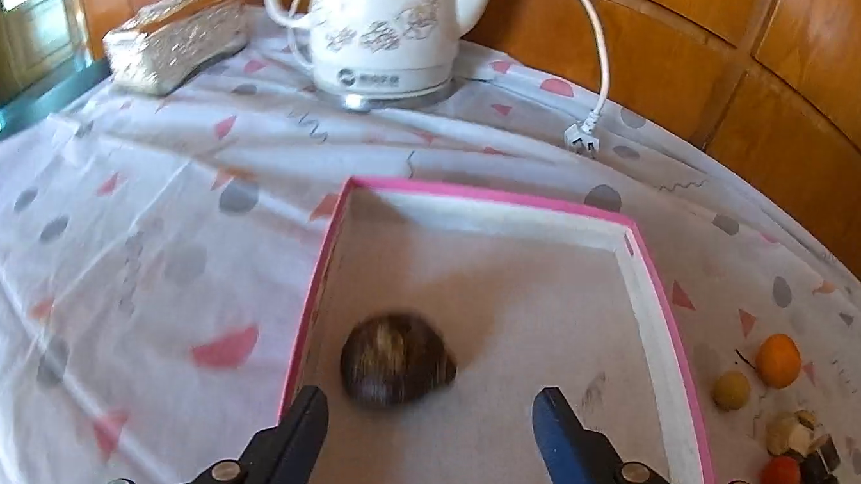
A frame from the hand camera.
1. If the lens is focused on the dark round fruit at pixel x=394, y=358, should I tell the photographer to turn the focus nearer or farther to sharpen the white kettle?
farther
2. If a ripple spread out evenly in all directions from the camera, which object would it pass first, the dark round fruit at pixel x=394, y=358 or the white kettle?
the dark round fruit
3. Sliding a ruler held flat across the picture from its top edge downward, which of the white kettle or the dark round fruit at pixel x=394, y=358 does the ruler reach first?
the white kettle
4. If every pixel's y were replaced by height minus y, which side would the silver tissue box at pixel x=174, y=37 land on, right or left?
left
